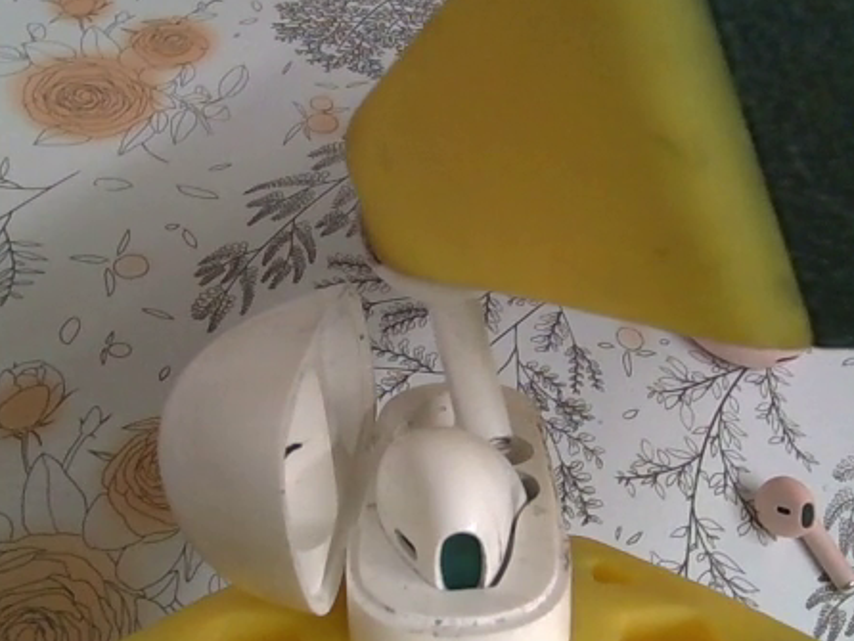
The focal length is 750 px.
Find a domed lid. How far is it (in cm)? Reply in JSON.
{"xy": [270, 412], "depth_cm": 6.2}
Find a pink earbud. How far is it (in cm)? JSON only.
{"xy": [786, 508], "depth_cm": 19.1}
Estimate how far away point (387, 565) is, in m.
0.064
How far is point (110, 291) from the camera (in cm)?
20.1
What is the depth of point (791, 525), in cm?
19.0
